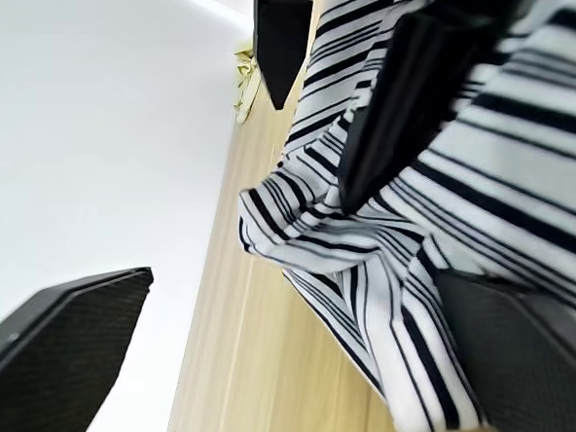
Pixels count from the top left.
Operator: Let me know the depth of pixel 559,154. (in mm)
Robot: 79 mm
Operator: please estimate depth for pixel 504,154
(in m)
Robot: 0.089 m
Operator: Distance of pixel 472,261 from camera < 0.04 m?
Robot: No
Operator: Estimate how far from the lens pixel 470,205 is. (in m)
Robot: 0.095 m
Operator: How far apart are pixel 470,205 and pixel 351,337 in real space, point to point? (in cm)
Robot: 7.3 cm
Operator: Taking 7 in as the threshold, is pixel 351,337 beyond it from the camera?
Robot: No
